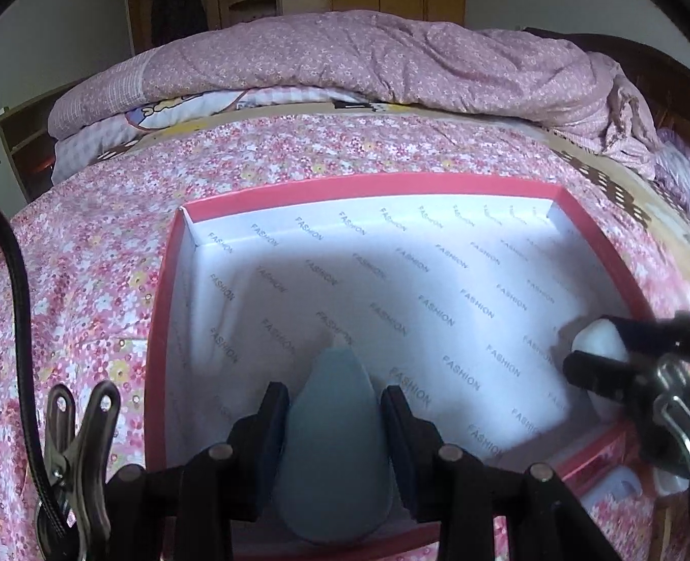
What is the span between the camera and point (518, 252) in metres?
0.193

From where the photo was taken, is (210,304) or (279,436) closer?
(279,436)

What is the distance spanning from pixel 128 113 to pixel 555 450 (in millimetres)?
805

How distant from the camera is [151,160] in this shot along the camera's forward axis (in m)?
0.313

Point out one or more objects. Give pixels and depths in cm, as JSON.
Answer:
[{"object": "floral bed", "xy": [91, 281], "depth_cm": 16.2}, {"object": "red-rimmed cardboard box", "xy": [366, 185], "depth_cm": 18.3}]

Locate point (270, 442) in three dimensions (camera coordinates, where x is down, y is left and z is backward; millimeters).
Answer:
(48, 22, -82)

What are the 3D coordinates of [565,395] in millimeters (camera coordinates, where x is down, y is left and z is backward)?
(58, -121, -130)

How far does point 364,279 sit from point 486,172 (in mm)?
210

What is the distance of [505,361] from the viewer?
0.142 m

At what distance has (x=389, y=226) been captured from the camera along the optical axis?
0.641 ft

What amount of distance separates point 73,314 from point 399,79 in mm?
661

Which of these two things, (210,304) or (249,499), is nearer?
(249,499)

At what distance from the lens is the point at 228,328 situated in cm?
14.4

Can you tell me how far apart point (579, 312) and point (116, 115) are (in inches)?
31.90

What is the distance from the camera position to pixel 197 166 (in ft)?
0.901

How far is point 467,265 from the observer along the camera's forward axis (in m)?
0.180

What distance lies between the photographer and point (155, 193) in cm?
25.1

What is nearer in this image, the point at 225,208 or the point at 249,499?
the point at 249,499
